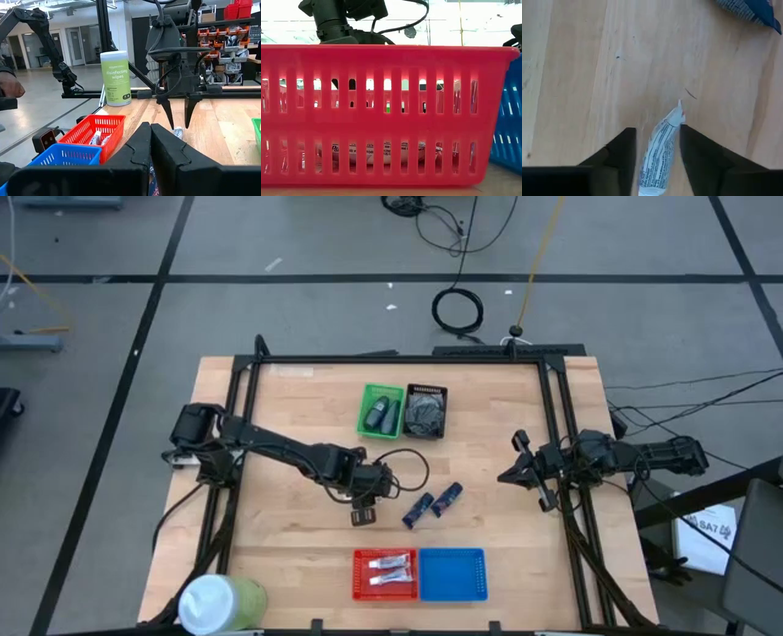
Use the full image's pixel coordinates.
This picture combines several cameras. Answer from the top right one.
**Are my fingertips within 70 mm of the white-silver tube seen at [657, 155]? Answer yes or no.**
Yes

